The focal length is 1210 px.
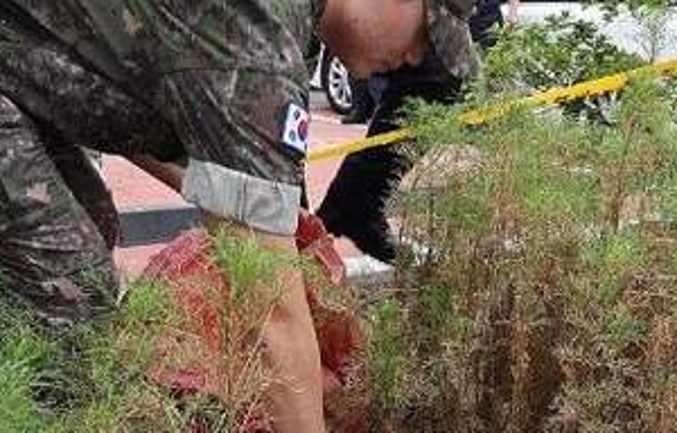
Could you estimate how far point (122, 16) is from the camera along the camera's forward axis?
201cm

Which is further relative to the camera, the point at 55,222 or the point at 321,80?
the point at 321,80

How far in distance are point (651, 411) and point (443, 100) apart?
162 cm

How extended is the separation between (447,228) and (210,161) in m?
0.66

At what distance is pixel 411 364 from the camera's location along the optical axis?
2.29 meters

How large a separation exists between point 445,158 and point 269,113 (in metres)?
0.61

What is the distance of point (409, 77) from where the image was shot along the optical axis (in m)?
3.47

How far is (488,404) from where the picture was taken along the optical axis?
2.32m

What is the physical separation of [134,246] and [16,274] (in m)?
2.64

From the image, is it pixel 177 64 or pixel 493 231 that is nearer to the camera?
pixel 177 64

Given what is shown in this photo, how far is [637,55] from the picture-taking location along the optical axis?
365 centimetres

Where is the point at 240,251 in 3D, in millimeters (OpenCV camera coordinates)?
(-124, 44, 1522)

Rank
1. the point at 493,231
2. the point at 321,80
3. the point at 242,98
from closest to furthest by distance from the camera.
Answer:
the point at 242,98, the point at 493,231, the point at 321,80

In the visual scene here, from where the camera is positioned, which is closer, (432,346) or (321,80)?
(432,346)

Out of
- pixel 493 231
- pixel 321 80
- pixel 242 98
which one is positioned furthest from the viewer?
pixel 321 80

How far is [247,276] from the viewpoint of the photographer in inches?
58.8

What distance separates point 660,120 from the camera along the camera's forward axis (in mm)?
2467

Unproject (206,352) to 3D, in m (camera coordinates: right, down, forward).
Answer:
(-0.17, 0.18, 1.55)

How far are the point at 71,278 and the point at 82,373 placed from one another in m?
0.49

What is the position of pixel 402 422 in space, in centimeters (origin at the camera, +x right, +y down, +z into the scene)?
(13, 42, 244)

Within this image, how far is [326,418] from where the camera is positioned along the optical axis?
2.37m

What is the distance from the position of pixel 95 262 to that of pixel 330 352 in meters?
0.57

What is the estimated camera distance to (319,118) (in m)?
9.96
